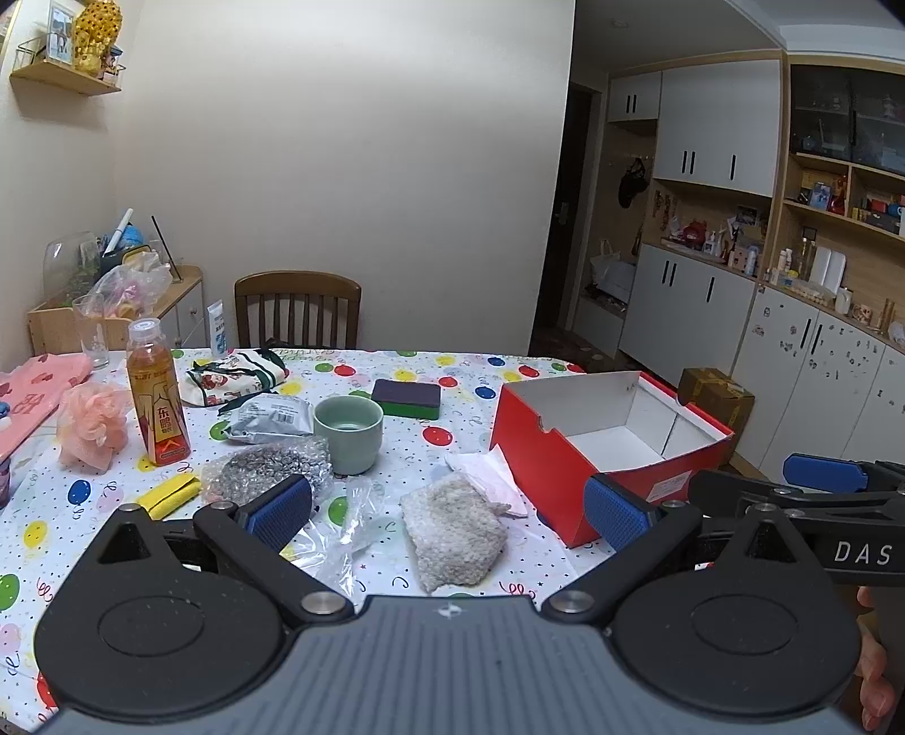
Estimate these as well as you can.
> If the green cup were in the middle of the frame, which direction, right or left, would the camera turn to put the peach bath pouf there instead?
left
> If the peach bath pouf and the green cup were packed into a tray keeping their left-to-right order from the photo, which end would the green cup go in, right or left?
right
